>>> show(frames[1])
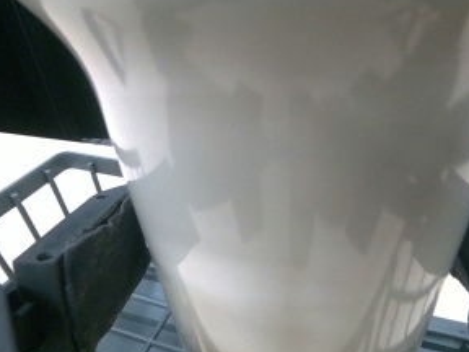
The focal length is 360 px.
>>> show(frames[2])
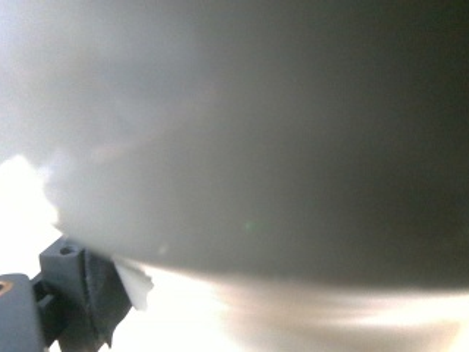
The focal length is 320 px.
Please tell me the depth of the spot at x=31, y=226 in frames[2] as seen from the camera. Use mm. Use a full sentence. The distance from the camera to the spot at x=31, y=226 in frames[2] is 436 mm.
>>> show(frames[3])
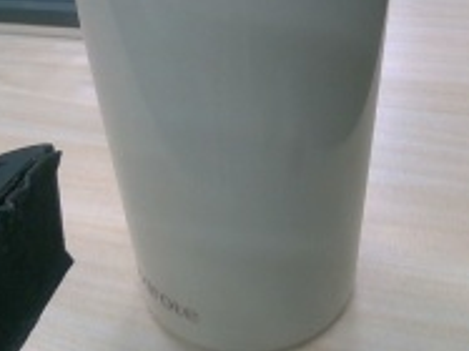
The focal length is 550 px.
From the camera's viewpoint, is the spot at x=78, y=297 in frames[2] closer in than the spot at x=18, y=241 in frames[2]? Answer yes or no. Yes
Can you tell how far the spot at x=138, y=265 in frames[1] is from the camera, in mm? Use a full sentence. The spot at x=138, y=265 in frames[1] appears at a camera distance of 91 mm.
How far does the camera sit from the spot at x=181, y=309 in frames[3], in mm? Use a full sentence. Seen from the camera, the spot at x=181, y=309 in frames[3] lies at a depth of 174 mm.
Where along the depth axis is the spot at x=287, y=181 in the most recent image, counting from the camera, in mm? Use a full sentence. From where the picture was taken, the spot at x=287, y=181 in the most recent image is about 138 mm away.
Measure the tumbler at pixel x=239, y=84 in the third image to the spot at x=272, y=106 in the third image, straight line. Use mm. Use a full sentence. The actual distance between the tumbler at pixel x=239, y=84 in the third image and the spot at x=272, y=106 in the third image is close to 10 mm.
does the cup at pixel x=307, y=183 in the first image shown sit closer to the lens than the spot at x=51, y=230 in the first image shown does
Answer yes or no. Yes
